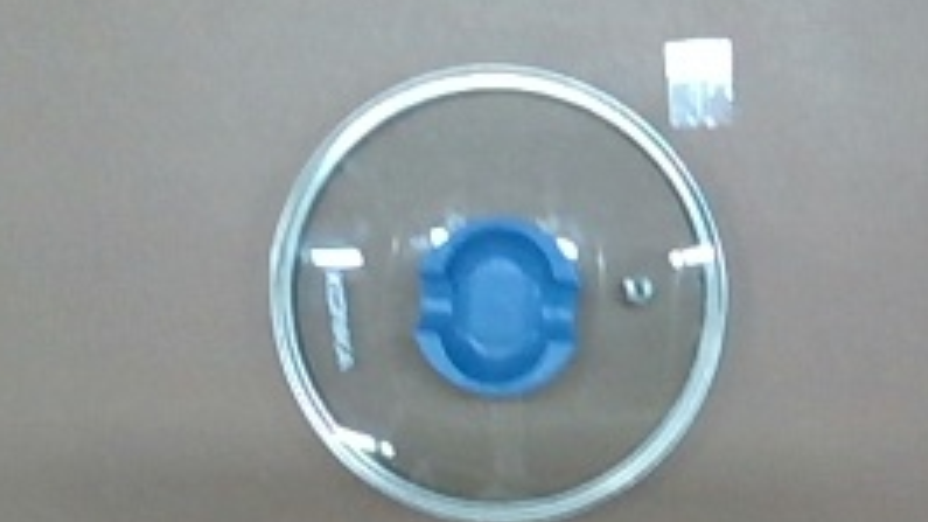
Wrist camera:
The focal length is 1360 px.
**Question:** how wide is the blue knob at 502,289, more than 3 centimeters?
**Answer:** yes

**Question:** How far is the blue knob at 502,289 from where the picture was taken?
**Answer:** approximately 49.7 centimeters

